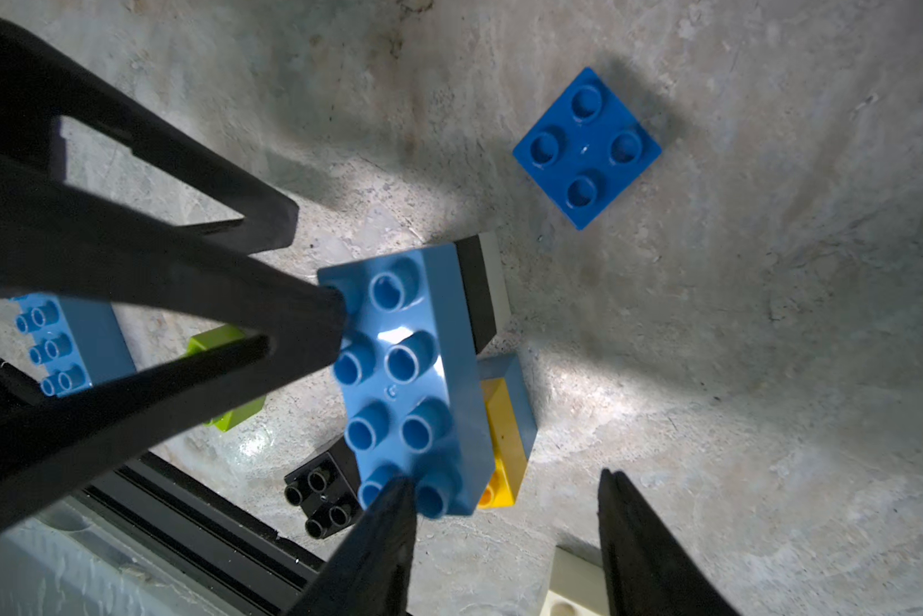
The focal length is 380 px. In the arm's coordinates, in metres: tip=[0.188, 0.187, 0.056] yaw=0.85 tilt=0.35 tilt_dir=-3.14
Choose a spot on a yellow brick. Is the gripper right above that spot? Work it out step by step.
Yellow brick: at (510, 460)
Going straight down, the gripper lands at: (532, 397)
Gap right in the picture ~ -0.003 m
Gap up in the picture ~ -0.009 m
Picture right, in the arm's axes = (cos(yaw), sin(yaw)) = (cos(0.85), sin(0.85)) = (0.660, 0.751)
Picture up, in the arm's axes = (-sin(yaw), cos(yaw)) = (-0.751, 0.660)
Move = gap right * picture right + gap up * picture up = -0.003 * (0.660, 0.751) + (-0.009) * (-0.751, 0.660) = (0.005, -0.008) m
Goal = tip + move = (0.188, 0.187) + (0.005, -0.008) = (0.193, 0.179) m
Length of the move = sqrt(0.005**2 + (-0.008)**2) = 0.009 m
Lined up (within 0.02 m)? 0.009 < 0.02, so yes
